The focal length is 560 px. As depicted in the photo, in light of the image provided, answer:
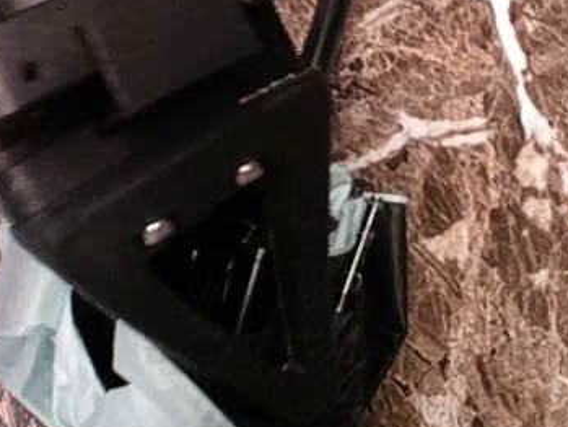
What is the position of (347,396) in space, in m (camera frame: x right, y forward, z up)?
(0.016, 0.137, -0.047)

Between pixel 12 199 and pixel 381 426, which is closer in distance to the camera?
pixel 12 199

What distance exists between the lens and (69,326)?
141 millimetres

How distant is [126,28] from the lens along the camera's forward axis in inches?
3.05

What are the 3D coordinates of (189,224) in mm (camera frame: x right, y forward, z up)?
(-17, 99, -2)

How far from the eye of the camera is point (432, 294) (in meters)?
0.167

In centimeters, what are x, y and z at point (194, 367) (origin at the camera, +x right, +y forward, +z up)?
(-1.8, 11.0, -3.1)

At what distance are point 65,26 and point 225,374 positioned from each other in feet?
0.239

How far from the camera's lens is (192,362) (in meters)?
0.107

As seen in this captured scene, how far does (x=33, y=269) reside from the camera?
145mm

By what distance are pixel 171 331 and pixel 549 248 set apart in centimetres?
11.1

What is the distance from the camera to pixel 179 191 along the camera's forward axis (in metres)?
0.096

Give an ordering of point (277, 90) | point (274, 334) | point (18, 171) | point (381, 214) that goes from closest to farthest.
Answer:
point (18, 171)
point (277, 90)
point (274, 334)
point (381, 214)

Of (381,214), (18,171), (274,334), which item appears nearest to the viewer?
(18,171)

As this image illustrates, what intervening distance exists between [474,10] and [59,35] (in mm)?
148

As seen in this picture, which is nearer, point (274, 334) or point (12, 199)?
point (12, 199)

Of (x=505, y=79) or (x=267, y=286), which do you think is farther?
(x=505, y=79)

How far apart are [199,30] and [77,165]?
29 mm

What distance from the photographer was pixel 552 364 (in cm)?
14.5

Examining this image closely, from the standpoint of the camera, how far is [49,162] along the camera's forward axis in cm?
8.4

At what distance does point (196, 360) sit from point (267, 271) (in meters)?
0.032

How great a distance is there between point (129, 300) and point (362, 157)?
0.364 feet

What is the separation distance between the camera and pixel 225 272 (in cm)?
13.4
